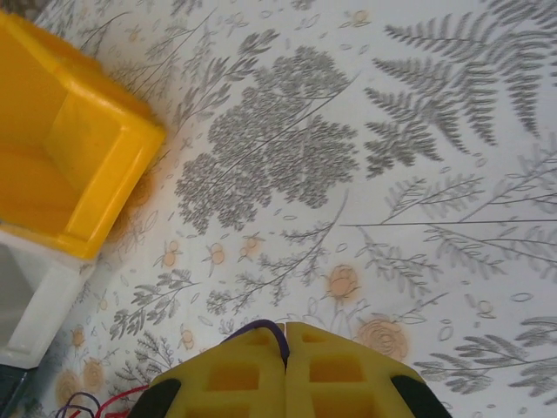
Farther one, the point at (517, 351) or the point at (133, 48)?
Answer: point at (133, 48)
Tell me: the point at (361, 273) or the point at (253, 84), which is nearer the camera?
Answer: point at (361, 273)
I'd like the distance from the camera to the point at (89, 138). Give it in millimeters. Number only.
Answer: 313
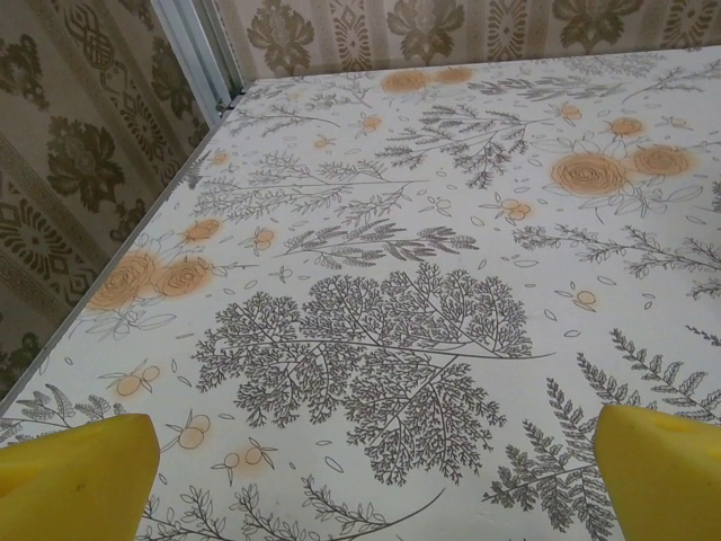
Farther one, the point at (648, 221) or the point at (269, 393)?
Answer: point at (648, 221)
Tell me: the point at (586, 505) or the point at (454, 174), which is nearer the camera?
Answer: point at (586, 505)
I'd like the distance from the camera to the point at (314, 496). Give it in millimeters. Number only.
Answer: 160
